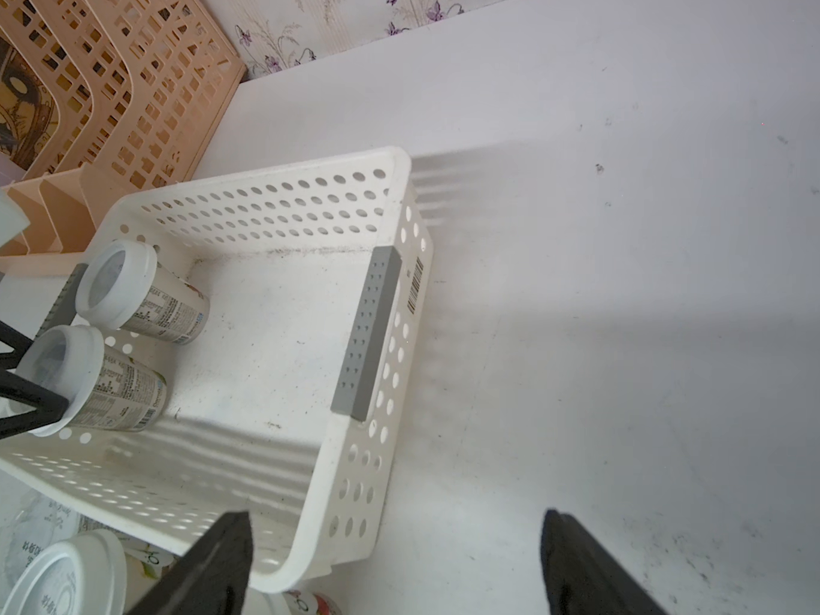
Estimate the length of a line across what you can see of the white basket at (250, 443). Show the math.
Physical size ≈ 21.7 cm
Edge pixels: (157, 544), (323, 160)
Size in pixels = sqrt((323 - 157)^2 + (544 - 160)^2) = 418 px
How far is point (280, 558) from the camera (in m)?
0.177
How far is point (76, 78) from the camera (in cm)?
53.1
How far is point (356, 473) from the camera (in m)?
0.196
